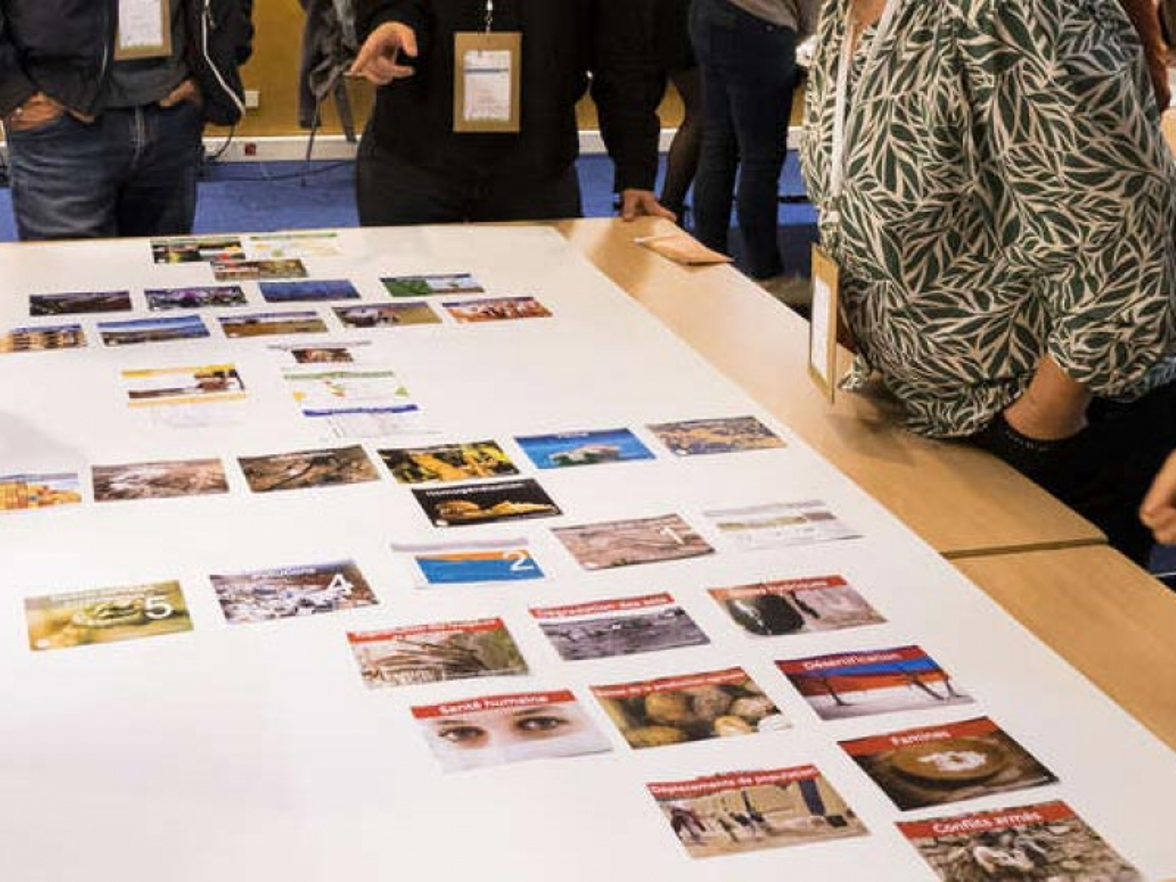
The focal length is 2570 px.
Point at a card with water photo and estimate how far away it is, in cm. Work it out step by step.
Position in the image: (584, 449)
Edges: (519, 446), (647, 447)
Apparent size = √((647 - 519)² + (447 - 446)²) = 128 px
Real size ≈ 14.6 cm
Depth = focal length · real size / apparent size = 2570 · 14.6 / 128 = 293.1 cm
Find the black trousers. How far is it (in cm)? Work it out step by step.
Position in the image: (453, 194)
Edges: (356, 185), (579, 203)
Apparent size = √((579 - 356)² + (203 - 185)²) = 224 px
Real size ≈ 33.8 cm
Depth = focal length · real size / apparent size = 2570 · 33.8 / 224 = 387.8 cm
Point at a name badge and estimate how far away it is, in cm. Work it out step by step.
Position in the image: (487, 83)
Edges: (485, 131), (490, 33)
Apparent size = √((490 - 485)² + (131 - 33)²) = 98 px
Real size ≈ 14.3 cm
Depth = focal length · real size / apparent size = 2570 · 14.3 / 98 = 375.0 cm
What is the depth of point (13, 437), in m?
2.898
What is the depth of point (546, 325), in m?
3.342
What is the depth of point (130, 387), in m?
3.059
